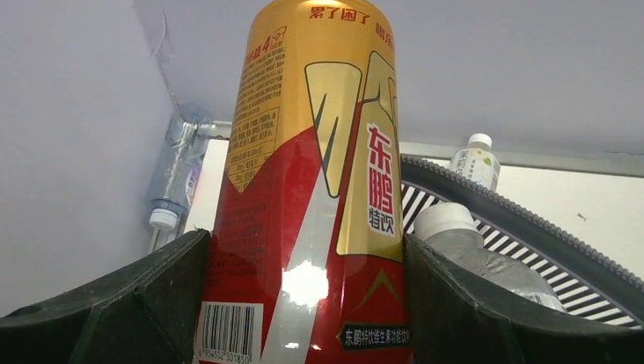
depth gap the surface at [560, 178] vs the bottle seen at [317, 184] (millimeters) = 430
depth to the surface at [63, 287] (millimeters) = 338
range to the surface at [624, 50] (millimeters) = 417
